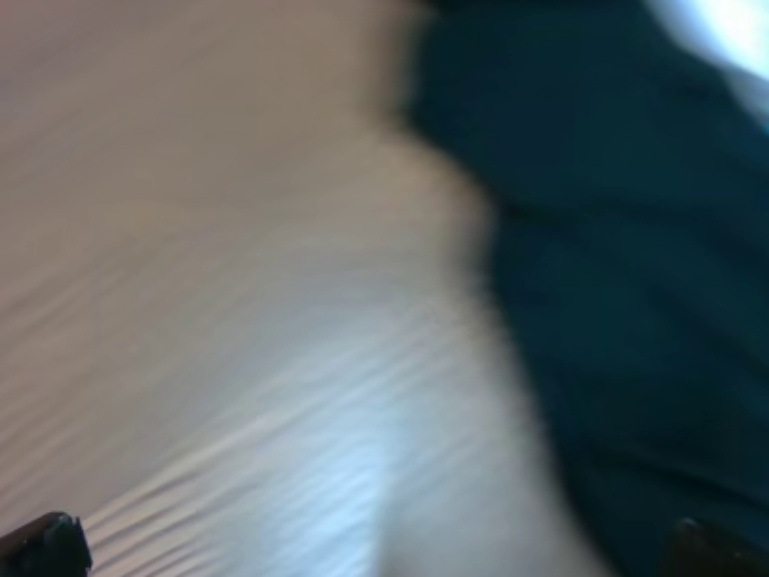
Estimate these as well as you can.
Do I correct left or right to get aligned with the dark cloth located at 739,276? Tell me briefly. The lateral correction needed for the dark cloth located at 739,276 is to the right.
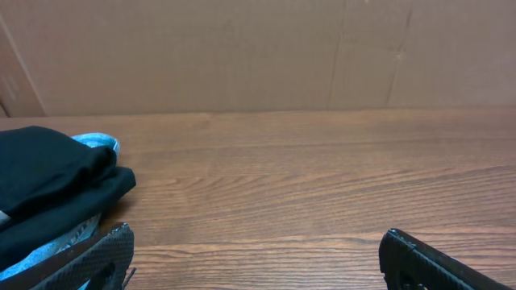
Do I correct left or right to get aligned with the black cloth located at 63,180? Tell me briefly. The lateral correction needed for the black cloth located at 63,180 is to the left.
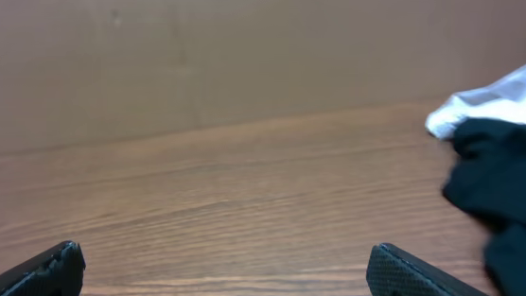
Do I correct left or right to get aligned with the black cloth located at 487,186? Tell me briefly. The lateral correction needed for the black cloth located at 487,186 is to the right.
